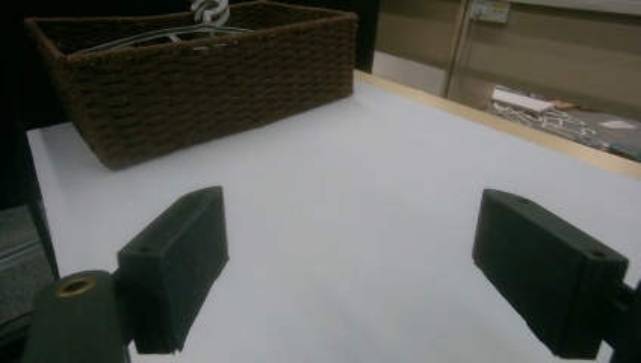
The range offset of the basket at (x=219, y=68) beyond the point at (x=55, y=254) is 10.5 cm.
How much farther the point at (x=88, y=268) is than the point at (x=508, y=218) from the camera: 17.0 cm.
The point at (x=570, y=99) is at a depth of 141.4 cm.
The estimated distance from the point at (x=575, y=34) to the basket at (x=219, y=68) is 154.2 cm.
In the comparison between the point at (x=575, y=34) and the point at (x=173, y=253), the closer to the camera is the point at (x=173, y=253).
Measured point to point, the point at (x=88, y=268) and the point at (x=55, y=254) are 5.2 cm apart.
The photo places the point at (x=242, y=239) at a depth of 28.1 cm.
